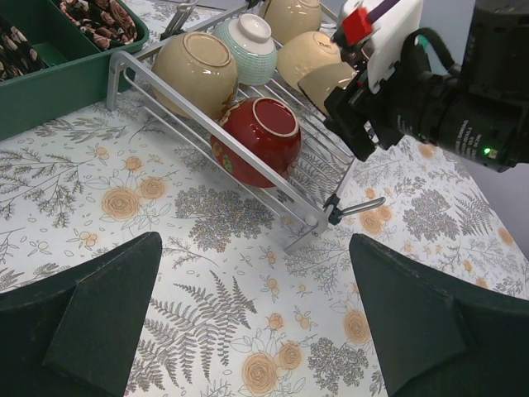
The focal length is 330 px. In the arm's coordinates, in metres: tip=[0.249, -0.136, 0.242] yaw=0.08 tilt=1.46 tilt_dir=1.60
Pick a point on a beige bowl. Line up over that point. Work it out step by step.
Beige bowl: at (195, 62)
Going straight down, the gripper lands at: (161, 329)
Gap right in the image ~ -0.027 m, after correcting for the viewing angle (in raw pixels, the point is right of the landing spot)
Gap up in the image ~ 0.261 m
Image right, in the arm's axes = (cos(yaw), sin(yaw)) = (cos(0.08), sin(0.08)) = (0.997, 0.080)
Image up, in the arm's axes = (-sin(yaw), cos(yaw)) = (-0.080, 0.997)
Move = gap right * image right + gap up * image up = -0.027 * (0.997, 0.080) + 0.261 * (-0.080, 0.997) = (-0.048, 0.258) m
New position = tip + move = (0.249, -0.136) + (-0.048, 0.258) = (0.201, 0.122) m
Length of the move = sqrt((-0.048)**2 + 0.258**2) = 0.262 m
Already lined up (within 0.02 m)? 0.262 >= 0.02, so no
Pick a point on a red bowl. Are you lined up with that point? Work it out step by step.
Red bowl: at (261, 123)
Going straight down, the gripper lands at: (161, 329)
Gap right in the image ~ 0.053 m
Gap up in the image ~ 0.195 m
Image right, in the arm's axes = (cos(yaw), sin(yaw)) = (cos(0.08), sin(0.08)) = (0.997, 0.080)
Image up, in the arm's axes = (-sin(yaw), cos(yaw)) = (-0.080, 0.997)
Move = gap right * image right + gap up * image up = 0.053 * (0.997, 0.080) + 0.195 * (-0.080, 0.997) = (0.037, 0.199) m
New position = tip + move = (0.249, -0.136) + (0.037, 0.199) = (0.286, 0.063) m
Length of the move = sqrt(0.037**2 + 0.199**2) = 0.202 m
Lined up (within 0.02 m)? 0.202 >= 0.02, so no
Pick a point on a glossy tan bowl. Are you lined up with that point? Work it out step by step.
Glossy tan bowl: at (316, 86)
Going straight down, the gripper lands at: (161, 329)
Gap right in the image ~ 0.120 m
Gap up in the image ~ 0.271 m
Image right, in the arm's axes = (cos(yaw), sin(yaw)) = (cos(0.08), sin(0.08)) = (0.997, 0.080)
Image up, in the arm's axes = (-sin(yaw), cos(yaw)) = (-0.080, 0.997)
Move = gap right * image right + gap up * image up = 0.120 * (0.997, 0.080) + 0.271 * (-0.080, 0.997) = (0.098, 0.280) m
New position = tip + move = (0.249, -0.136) + (0.098, 0.280) = (0.347, 0.144) m
Length of the move = sqrt(0.098**2 + 0.280**2) = 0.297 m
Lined up (within 0.02 m)? 0.297 >= 0.02, so no
